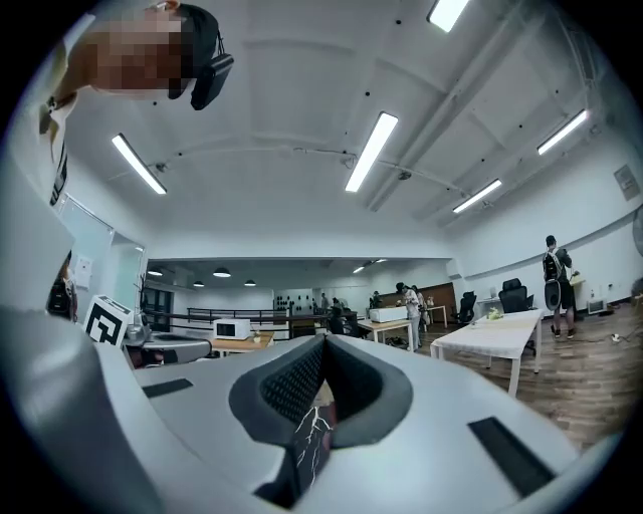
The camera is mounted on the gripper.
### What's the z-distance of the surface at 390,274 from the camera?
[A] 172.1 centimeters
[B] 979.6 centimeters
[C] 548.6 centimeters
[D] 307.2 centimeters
[C]

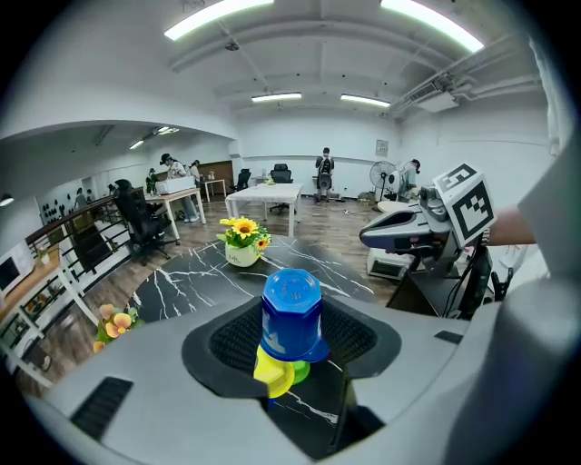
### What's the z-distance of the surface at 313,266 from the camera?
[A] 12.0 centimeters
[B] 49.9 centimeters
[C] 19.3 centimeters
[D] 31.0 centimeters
[B]

